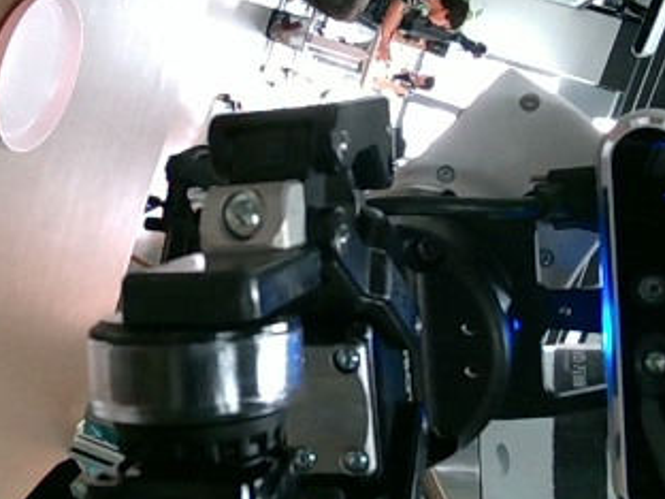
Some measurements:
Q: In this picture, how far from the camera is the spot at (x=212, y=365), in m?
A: 0.120 m.
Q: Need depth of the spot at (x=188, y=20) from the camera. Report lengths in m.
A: 1.413 m.
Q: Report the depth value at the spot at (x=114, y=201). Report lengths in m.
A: 1.349 m.
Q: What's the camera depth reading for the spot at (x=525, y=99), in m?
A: 0.278 m.
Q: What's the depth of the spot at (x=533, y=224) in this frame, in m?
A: 0.259 m.
